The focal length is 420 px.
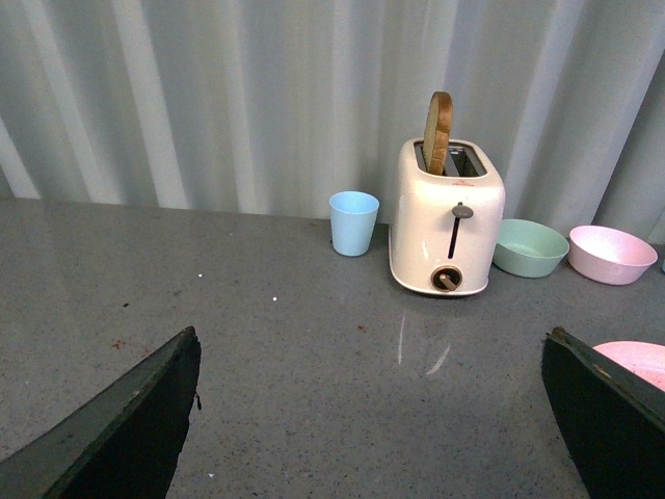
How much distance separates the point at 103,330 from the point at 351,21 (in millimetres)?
532

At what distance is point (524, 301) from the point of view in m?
0.58

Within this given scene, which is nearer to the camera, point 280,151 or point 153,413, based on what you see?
point 153,413

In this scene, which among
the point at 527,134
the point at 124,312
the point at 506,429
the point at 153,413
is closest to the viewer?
the point at 153,413

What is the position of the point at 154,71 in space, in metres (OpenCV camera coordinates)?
(-0.279, -0.289, 0.644)

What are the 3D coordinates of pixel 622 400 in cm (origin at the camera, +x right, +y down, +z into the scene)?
(5.3, 2.7, 7.5)

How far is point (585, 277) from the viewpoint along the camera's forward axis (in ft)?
2.09

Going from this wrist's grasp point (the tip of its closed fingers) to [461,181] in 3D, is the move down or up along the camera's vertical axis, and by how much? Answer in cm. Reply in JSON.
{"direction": "up", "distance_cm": 11.2}

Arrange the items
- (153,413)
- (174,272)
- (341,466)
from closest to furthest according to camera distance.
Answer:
(153,413) < (341,466) < (174,272)

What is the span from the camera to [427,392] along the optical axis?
0.44 metres

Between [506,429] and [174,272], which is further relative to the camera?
[174,272]

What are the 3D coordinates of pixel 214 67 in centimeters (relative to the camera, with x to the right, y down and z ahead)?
(-18.7, -29.9, 65.5)

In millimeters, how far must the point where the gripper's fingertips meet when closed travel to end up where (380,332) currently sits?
424

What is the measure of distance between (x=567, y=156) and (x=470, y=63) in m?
0.23

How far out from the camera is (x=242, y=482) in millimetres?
349

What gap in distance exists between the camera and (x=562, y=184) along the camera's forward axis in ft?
2.32

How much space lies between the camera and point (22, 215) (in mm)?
747

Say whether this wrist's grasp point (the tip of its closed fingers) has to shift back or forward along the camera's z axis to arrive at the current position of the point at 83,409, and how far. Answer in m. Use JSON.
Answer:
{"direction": "back", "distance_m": 0.032}

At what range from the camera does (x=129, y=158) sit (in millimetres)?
773

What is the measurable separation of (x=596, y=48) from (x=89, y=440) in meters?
0.75

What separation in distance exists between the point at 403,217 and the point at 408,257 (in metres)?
0.05

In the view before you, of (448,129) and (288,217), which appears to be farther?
(288,217)

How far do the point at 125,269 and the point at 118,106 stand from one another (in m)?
0.31

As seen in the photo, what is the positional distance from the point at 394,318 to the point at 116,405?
486 mm

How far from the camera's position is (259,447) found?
0.38 m

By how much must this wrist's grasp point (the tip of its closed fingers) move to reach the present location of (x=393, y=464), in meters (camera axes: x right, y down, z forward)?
(0.046, 0.164, 0.266)

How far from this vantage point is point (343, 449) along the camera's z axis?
37.8 cm
